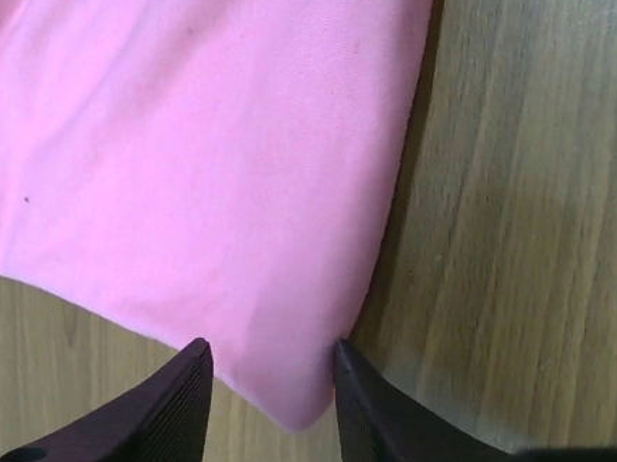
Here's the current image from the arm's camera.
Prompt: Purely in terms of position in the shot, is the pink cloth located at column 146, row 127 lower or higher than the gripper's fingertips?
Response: higher

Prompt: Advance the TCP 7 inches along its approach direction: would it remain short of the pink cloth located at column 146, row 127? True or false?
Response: false

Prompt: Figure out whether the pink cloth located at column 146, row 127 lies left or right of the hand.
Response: left

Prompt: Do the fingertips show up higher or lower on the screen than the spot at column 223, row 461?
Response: higher

